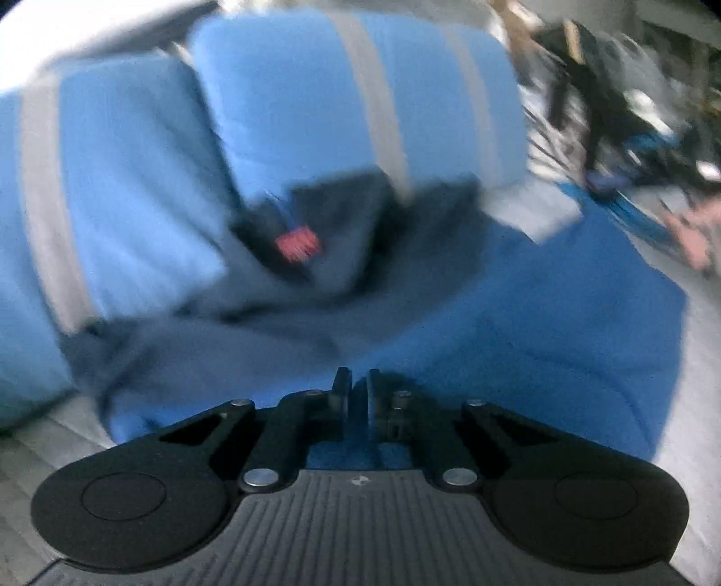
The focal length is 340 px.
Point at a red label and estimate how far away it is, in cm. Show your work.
Location: (298, 244)
Opposite edges: (282, 254), (316, 234)
Apparent span = sqrt((316 - 282)^2 + (254 - 234)^2) = 39 px
Physical span: about 3.7 cm
Depth = focal length * physical span / apparent span = 340 * 3.7 / 39 = 32.3 cm
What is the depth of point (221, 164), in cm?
30.9
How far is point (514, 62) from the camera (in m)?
0.560
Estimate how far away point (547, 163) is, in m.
0.595
